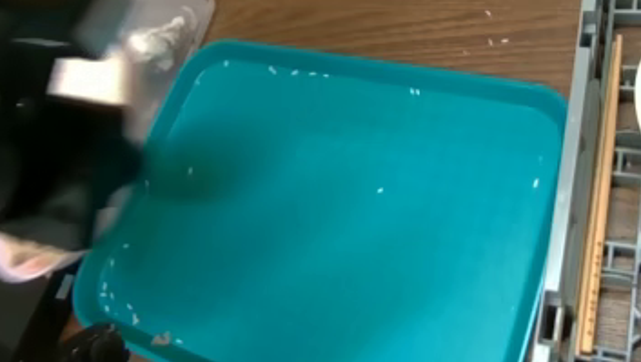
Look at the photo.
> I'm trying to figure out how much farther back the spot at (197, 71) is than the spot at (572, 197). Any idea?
The spot at (197, 71) is 12.0 in farther back.
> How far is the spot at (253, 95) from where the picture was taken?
The spot at (253, 95) sits about 23.6 in away.
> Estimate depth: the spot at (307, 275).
19.7 in from the camera.
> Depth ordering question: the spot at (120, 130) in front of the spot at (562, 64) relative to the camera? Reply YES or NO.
YES
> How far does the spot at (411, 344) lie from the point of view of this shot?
It's roughly 17.4 in from the lens.
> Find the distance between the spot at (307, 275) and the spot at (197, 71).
Straight line: 10.5 in.
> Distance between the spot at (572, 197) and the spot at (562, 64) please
approx 7.1 in
